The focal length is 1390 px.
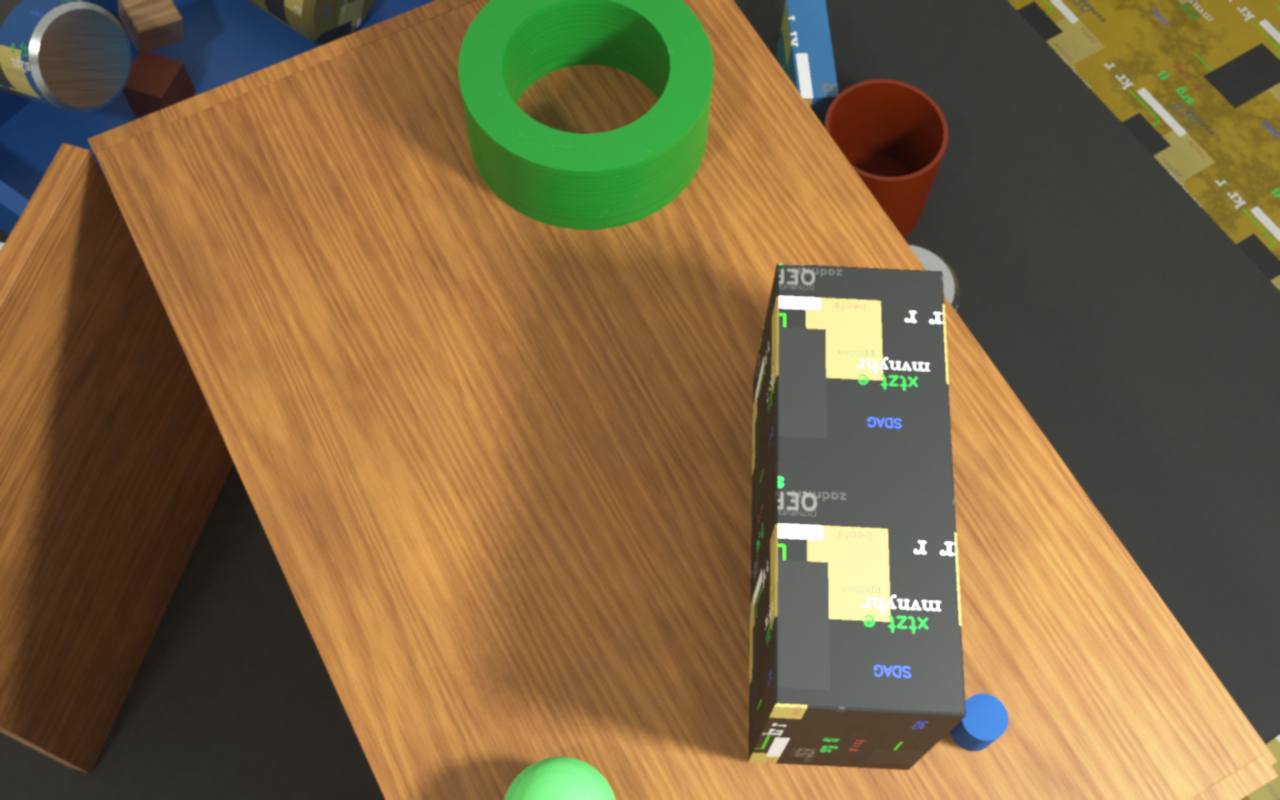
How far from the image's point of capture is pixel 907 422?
1.632 ft

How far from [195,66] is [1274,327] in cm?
83.2

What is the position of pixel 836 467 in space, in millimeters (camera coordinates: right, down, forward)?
(69, 24, 490)

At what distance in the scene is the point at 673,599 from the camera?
572mm

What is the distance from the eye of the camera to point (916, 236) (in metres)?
1.030

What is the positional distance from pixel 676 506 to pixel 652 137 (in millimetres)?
162

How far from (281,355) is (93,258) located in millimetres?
145

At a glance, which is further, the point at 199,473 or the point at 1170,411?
the point at 1170,411

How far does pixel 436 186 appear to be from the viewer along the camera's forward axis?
0.655 metres

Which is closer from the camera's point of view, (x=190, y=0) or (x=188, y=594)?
(x=188, y=594)

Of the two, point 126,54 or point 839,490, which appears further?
point 126,54

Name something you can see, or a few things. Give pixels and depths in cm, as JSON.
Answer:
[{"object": "cube", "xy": [156, 84], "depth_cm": 103.0}]

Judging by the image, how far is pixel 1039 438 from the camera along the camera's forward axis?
0.605 m

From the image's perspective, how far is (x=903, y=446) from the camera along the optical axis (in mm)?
494

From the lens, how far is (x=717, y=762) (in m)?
0.545

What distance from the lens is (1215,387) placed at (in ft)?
3.219

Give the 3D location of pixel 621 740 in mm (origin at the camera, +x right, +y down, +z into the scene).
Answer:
(-7, 134, 548)

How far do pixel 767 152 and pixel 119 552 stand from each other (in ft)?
1.453
